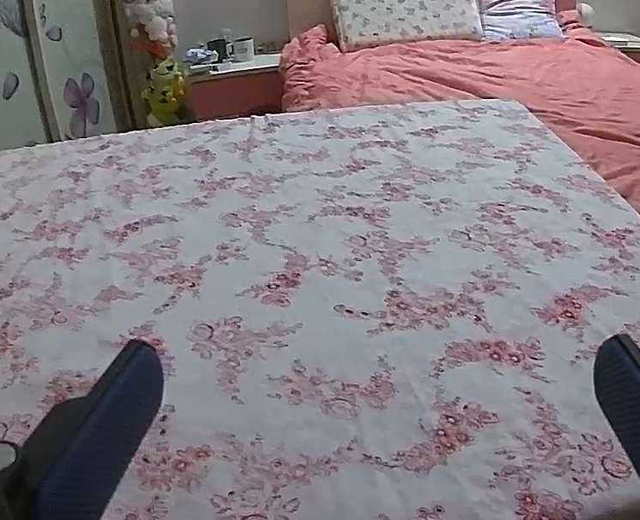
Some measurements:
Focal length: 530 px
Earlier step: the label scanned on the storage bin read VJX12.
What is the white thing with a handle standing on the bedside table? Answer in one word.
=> Mug
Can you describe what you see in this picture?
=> A bedroom with a large flat surface covered in floral cloth in front of my open gripper, and a bed with coral bedding, pillows and a bedside table behind it.
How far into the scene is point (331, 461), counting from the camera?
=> About 0.238 metres
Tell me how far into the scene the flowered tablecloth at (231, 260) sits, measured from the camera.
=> About 0.391 metres
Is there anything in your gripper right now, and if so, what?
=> No, my gripper is open and empty.
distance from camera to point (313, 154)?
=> About 0.550 metres
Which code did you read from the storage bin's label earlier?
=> The storage bin's label read VJX12.
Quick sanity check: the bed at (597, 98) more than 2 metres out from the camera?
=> Nope
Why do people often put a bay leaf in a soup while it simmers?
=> To add flavor
